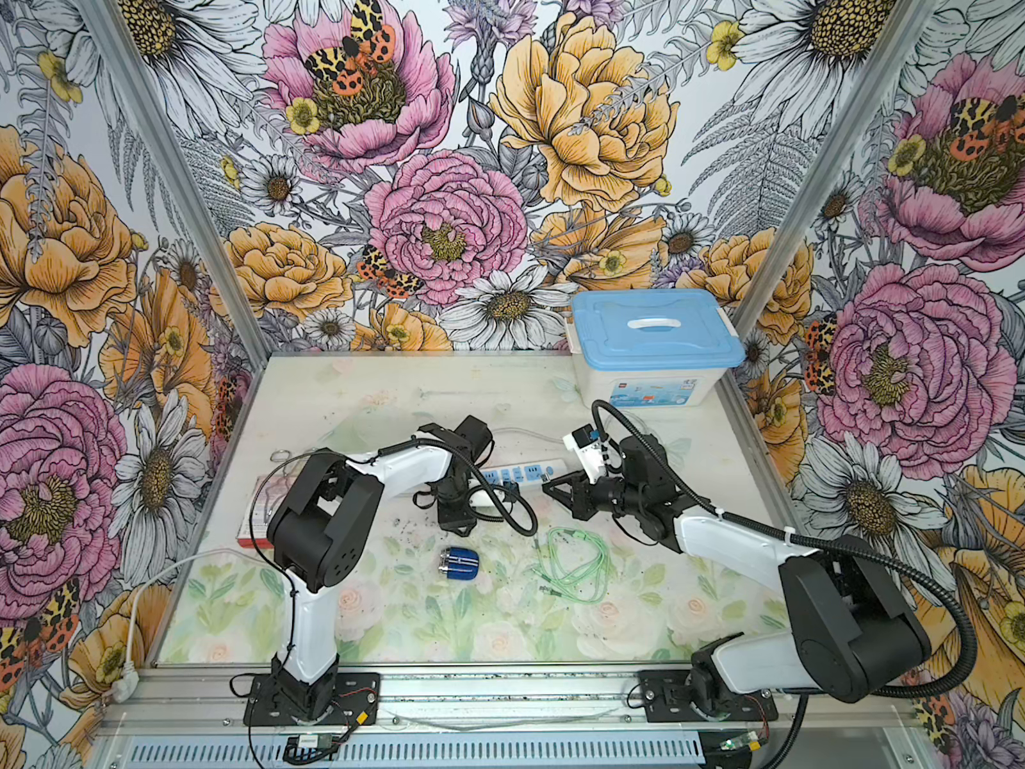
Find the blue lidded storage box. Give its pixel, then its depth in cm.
(630, 348), 101.6 cm
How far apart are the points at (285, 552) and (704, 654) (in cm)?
56.9
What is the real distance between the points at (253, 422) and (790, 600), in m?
1.042
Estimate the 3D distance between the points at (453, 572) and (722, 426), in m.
0.693
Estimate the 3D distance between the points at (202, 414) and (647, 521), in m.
0.887
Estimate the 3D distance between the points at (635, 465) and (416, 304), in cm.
67.2
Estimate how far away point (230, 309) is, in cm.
112.3
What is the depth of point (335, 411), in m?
1.123
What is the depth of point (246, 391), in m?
1.223
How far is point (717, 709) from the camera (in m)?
0.692
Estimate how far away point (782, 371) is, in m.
1.063
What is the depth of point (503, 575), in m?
0.883
